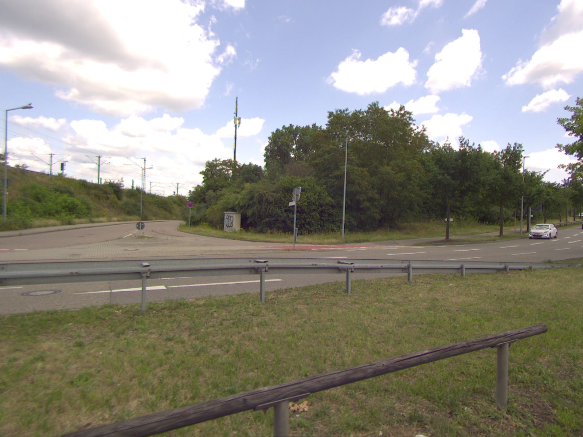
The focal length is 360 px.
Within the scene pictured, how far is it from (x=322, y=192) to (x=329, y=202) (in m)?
2.86

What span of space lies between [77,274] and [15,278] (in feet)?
2.53

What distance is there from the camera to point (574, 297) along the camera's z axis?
260 inches

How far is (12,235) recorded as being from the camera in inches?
905

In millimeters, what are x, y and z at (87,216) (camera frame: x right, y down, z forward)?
(-22757, -168, 40425)

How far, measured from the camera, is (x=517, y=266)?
36.4 ft

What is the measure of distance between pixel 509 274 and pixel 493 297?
3.57 metres

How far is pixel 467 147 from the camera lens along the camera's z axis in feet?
90.8

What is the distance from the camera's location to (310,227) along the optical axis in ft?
112

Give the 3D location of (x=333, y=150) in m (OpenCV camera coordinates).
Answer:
(4.39, -6.90, 37.68)

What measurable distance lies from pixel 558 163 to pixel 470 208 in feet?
141

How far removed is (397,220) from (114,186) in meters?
50.9

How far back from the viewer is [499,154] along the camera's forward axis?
3583 cm

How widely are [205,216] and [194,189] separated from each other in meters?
6.65

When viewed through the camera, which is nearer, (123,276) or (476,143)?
(123,276)

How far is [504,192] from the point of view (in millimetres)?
37791

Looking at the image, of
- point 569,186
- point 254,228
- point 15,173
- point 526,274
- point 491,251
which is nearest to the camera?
point 526,274

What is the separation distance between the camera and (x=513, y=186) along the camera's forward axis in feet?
114

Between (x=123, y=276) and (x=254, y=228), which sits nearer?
(x=123, y=276)

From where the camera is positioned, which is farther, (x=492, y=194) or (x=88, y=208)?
(x=88, y=208)

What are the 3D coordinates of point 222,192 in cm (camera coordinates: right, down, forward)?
(-850, -311, 4446)

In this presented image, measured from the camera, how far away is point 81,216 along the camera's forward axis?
39.8 meters

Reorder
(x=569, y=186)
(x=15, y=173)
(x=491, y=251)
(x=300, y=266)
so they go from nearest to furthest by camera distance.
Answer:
(x=300, y=266), (x=491, y=251), (x=15, y=173), (x=569, y=186)
